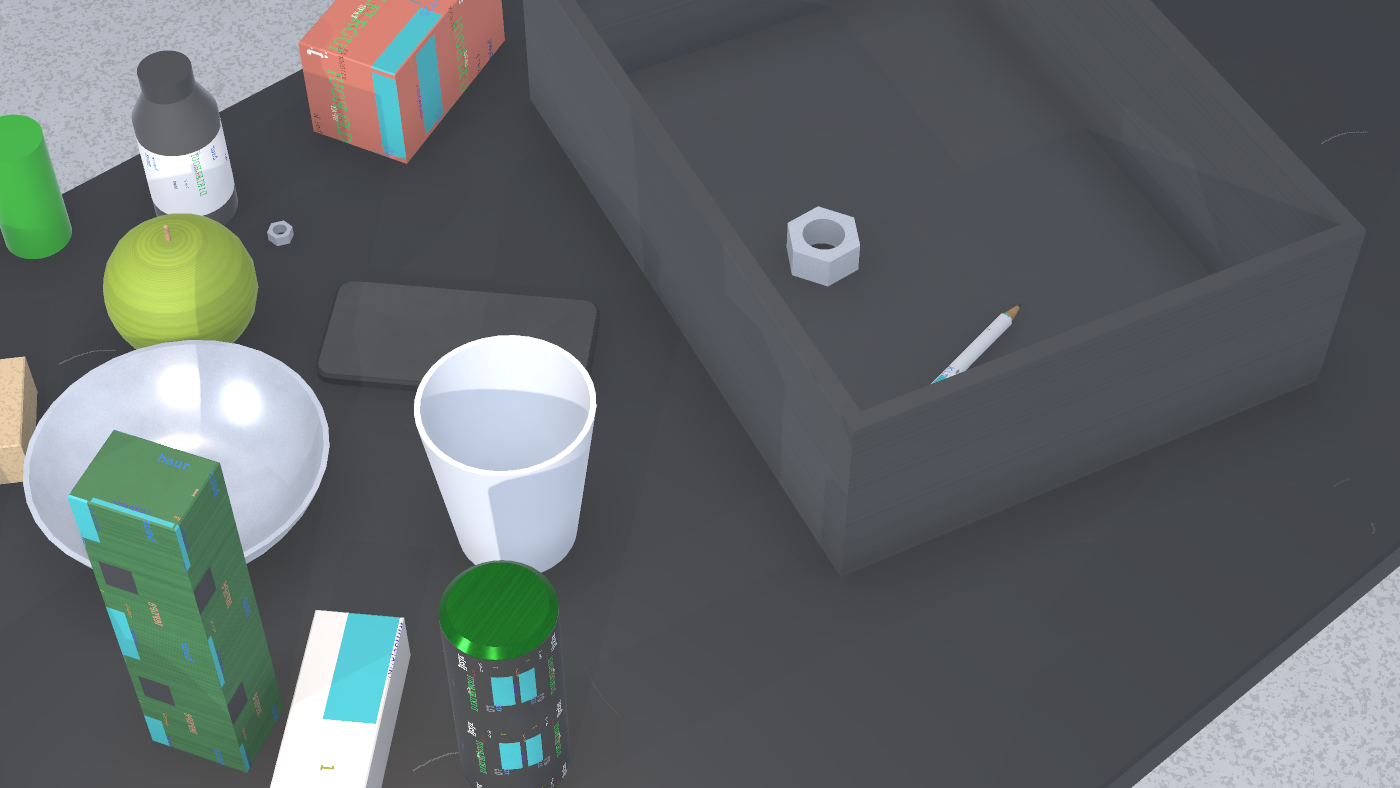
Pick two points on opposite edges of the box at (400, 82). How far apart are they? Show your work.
Actual span ≈ 10.5 cm
Edge pixels: (305, 82), (470, 82)
Apparent span = 470 − 305 = 165 px
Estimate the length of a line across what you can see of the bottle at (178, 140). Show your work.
Actual span ≈ 4.8 cm
Edge pixels: (139, 150), (222, 131)
Apparent span = √((222 − 139)² + (150 − 131)²) = 85 px
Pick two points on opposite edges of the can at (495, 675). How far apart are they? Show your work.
Actual span ≈ 5.2 cm
Edge pixels: (448, 680), (563, 670)
Apparent span = √((563 − 448)² + (680 − 670)²) = 115 px
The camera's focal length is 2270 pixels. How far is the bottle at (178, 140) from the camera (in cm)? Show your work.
Depth = focal length × actual span / apparent span = 2270 × 4.8 / 85 = 128.2 cm
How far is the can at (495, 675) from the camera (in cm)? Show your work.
Depth = focal length × actual span / apparent span = 2270 × 5.2 / 115 = 102.6 cm
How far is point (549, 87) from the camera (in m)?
1.35
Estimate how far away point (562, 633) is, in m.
1.15
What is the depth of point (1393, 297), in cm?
129.7
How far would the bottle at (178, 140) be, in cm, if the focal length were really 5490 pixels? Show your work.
Depth = focal length × actual span / apparent span = 5490 × 4.8 / 85 = 310.0 cm
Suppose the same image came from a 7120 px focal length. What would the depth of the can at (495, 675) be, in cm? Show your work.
Depth = focal length × actual span / apparent span = 7120 × 5.2 / 115 = 321.9 cm
